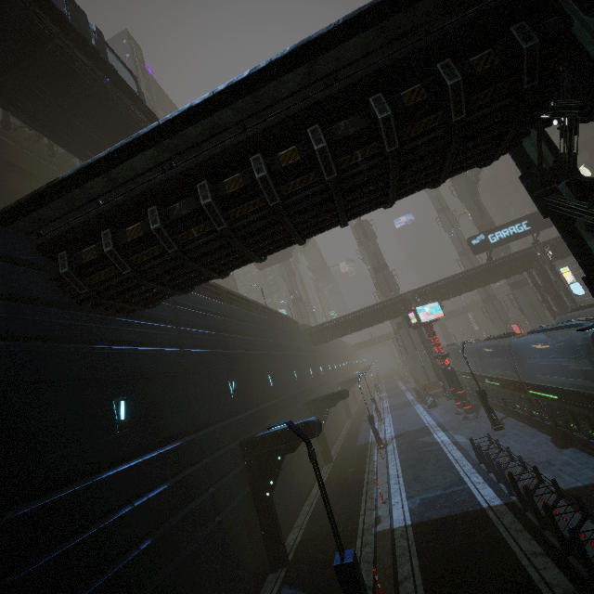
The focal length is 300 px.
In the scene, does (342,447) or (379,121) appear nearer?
(379,121)

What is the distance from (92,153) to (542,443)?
97.8 feet

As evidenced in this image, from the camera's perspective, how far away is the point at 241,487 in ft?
39.1

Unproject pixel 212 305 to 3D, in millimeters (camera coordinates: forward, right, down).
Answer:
(15273, -4367, 453)

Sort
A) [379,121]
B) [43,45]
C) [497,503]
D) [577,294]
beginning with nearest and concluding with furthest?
[379,121] < [497,503] < [43,45] < [577,294]

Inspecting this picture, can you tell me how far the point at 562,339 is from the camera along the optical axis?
1719 cm

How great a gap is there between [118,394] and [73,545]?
3357mm

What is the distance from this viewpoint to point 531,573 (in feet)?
25.8

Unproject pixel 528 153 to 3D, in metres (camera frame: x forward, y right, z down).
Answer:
(7.81, 6.09, -3.77)

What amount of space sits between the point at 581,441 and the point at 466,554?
794cm

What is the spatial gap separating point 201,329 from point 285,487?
31.9 feet

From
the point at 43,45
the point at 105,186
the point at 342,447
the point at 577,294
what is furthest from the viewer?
the point at 577,294

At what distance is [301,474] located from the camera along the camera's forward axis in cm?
1861

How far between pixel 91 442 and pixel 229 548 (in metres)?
6.61

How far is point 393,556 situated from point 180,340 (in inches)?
430

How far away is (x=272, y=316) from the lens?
2619cm

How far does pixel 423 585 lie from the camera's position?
340 inches

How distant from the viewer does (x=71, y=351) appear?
289 inches

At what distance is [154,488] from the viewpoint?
8367 mm

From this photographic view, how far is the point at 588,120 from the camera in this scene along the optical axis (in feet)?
24.4

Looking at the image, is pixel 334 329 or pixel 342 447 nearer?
pixel 342 447

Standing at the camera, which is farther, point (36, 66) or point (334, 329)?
point (334, 329)

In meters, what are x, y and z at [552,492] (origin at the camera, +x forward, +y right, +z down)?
(9.22, 7.94, 6.06)
